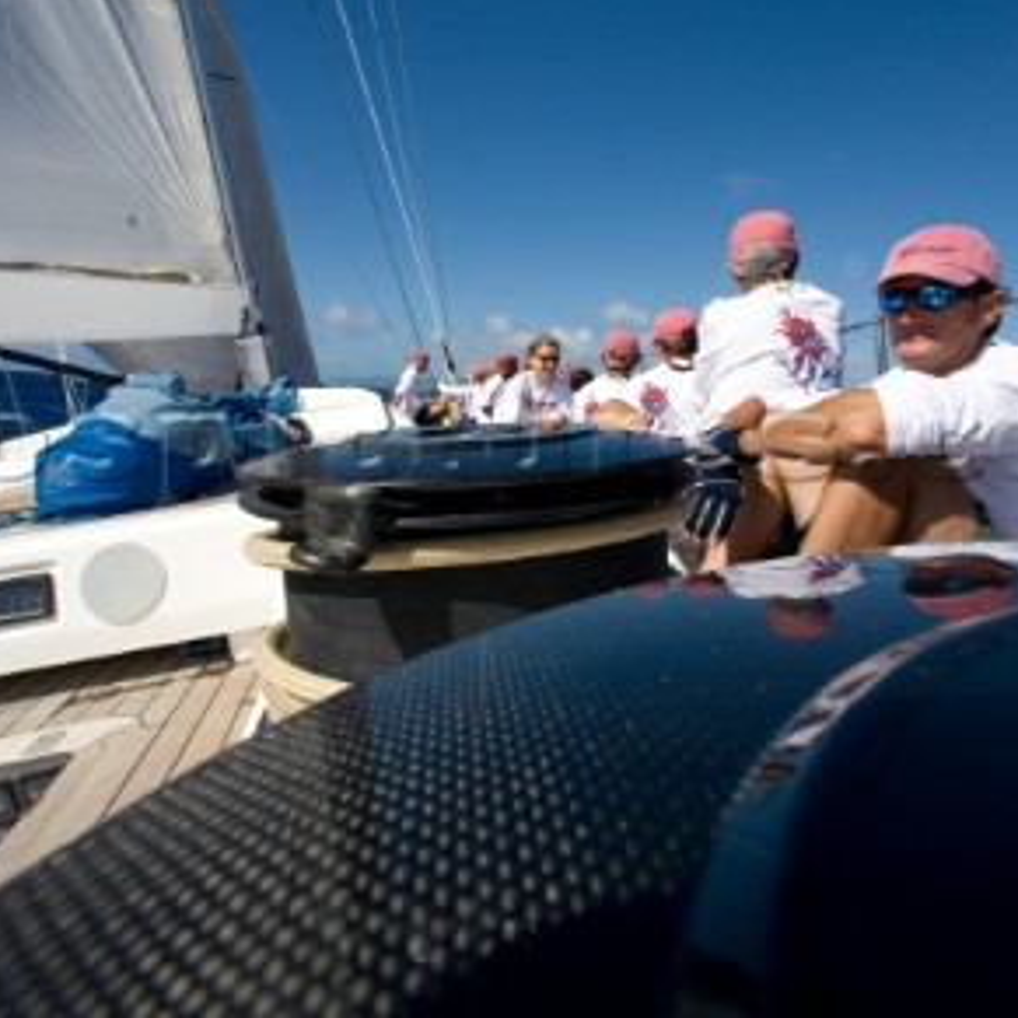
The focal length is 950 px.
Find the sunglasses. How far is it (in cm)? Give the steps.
Position in the image: (925, 295)
Edge pixels: (883, 302), (981, 292)
Span in pixels = √((981 − 883)² + (302 − 292)²) = 99 px
Physical span ≈ 16.4 cm
Depth = focal length × physical span ÷ span in pixels = 950 × 16.4 ÷ 99 = 157.4 cm
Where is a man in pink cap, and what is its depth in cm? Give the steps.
Position in the image: (946, 418)
Edge pixels: (939, 225), (953, 536)
Span in pixels = √((953 − 939)² + (536 − 225)²) = 311 px
Physical span ≈ 51.5 cm
Depth = focal length × physical span ÷ span in pixels = 950 × 51.5 ÷ 311 = 157.3 cm
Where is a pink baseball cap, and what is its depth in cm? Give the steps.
Position in the image: (946, 257)
Edge pixels: (886, 257), (995, 257)
Span in pixels = 995 − 886 = 109 px
Physical span ≈ 18.0 cm
Depth = focal length × physical span ÷ span in pixels = 950 × 18.0 ÷ 109 = 156.9 cm
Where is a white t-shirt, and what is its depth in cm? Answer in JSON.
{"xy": [1005, 439], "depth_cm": 150.7}
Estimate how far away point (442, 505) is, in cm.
126.6
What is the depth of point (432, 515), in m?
1.253
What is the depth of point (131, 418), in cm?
209.1
